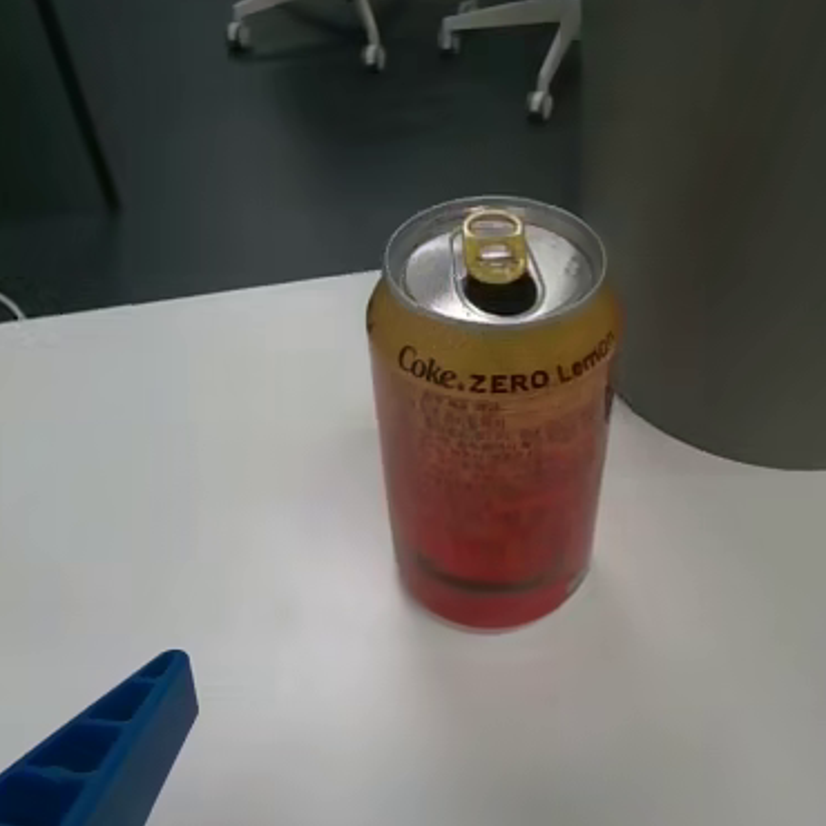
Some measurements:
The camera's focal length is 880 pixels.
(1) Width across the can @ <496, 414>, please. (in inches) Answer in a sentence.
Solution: The width across the can @ <496, 414> works out to 2.4 inches.
